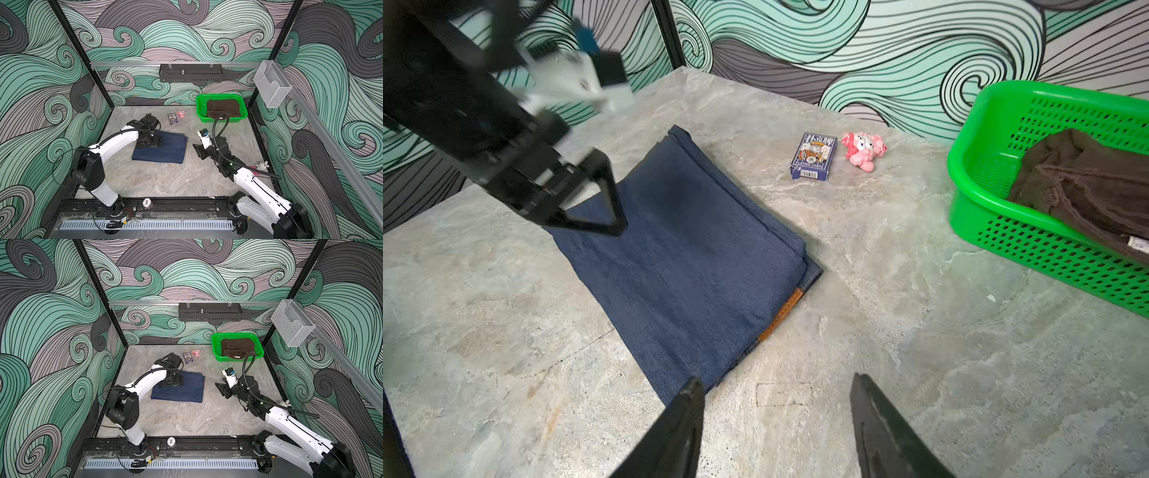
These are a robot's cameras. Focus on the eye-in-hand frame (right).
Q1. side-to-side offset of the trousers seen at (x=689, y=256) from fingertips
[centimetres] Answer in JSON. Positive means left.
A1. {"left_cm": 11.1}

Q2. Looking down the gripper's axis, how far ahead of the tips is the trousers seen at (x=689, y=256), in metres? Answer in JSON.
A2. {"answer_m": 0.245}

